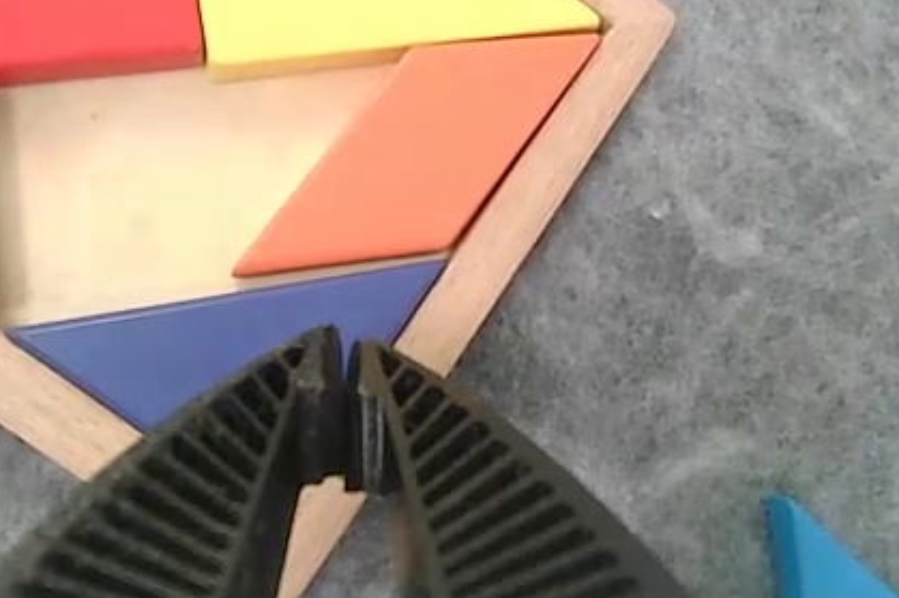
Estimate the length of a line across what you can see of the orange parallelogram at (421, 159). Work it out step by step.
Real size ≈ 2.5 cm
Edges: (361, 112), (480, 206)
Size in the image = √((480 - 361)² + (206 - 112)²) = 152 px
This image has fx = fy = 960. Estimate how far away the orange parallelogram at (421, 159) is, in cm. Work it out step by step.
Distance = focal length · real size / size in the image = 960 · 2.5 / 152 = 15.8 cm
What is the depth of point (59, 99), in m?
0.156
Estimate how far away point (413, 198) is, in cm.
16.0
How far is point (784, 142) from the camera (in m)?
0.187
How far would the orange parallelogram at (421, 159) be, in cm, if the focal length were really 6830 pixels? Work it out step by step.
Distance = focal length · real size / size in the image = 6830 · 2.5 / 152 = 112.3 cm
